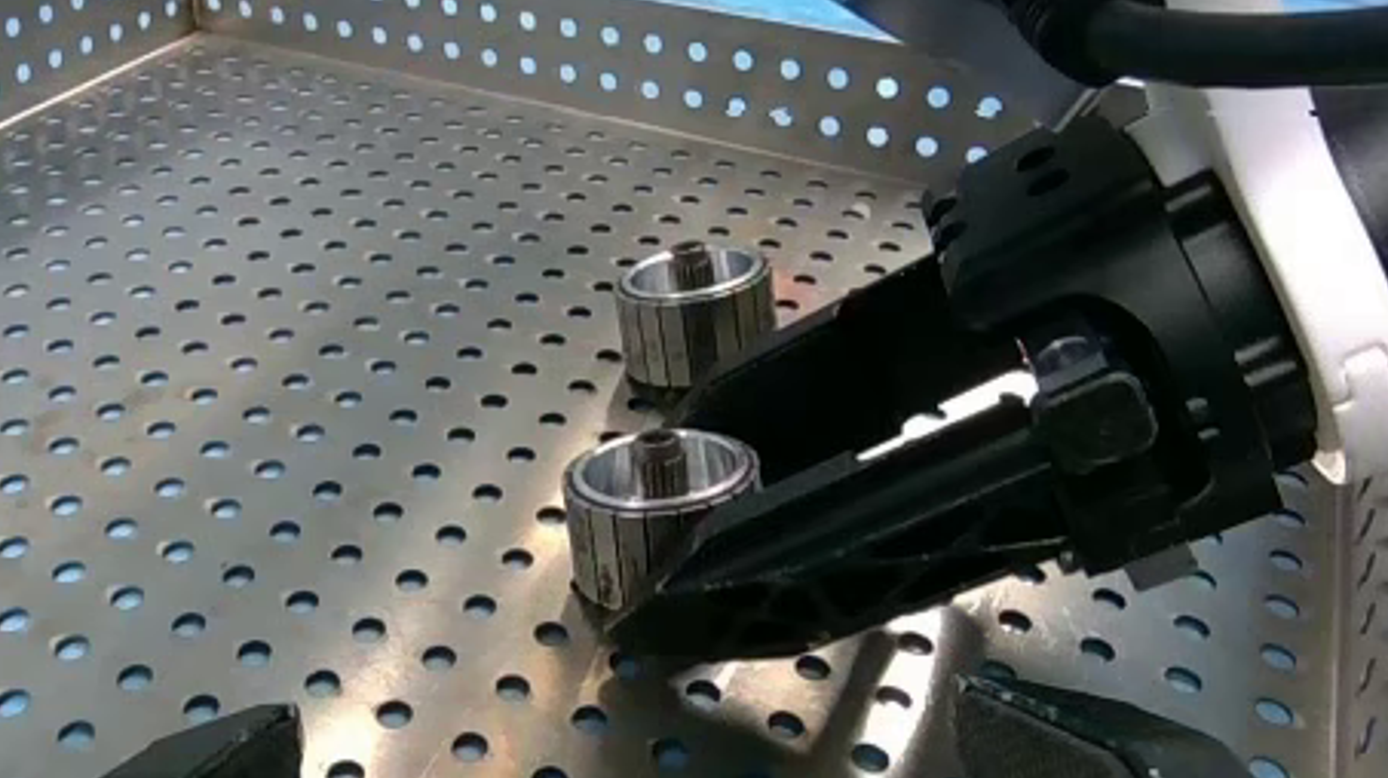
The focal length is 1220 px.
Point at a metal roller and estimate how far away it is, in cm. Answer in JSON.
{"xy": [644, 488], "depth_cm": 22.3}
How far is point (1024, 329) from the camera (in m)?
0.161
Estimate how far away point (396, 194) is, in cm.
35.2
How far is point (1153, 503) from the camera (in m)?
0.155
